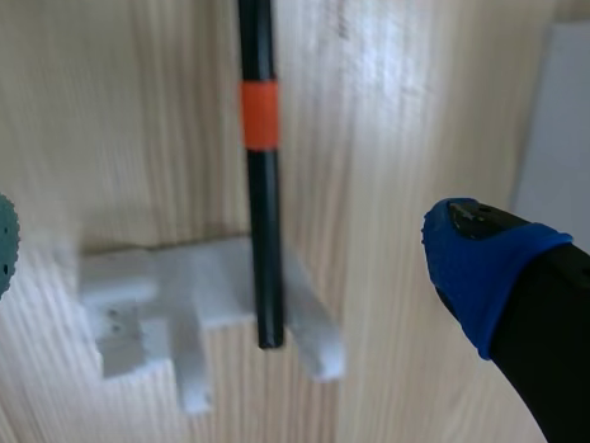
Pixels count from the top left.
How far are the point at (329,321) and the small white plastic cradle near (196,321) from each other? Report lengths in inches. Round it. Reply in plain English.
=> About 2 inches.
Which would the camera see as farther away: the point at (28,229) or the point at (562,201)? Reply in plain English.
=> I'd go with the point at (562,201).
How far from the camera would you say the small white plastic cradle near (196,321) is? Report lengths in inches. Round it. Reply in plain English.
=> Around 7 inches.
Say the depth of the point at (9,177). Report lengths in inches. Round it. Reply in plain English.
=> 6 inches.
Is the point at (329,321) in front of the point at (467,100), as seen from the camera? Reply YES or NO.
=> YES
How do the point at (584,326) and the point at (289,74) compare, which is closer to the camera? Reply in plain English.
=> The point at (584,326), by the look of it.
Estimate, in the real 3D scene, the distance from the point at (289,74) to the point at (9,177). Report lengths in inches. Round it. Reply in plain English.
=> Around 4 inches.
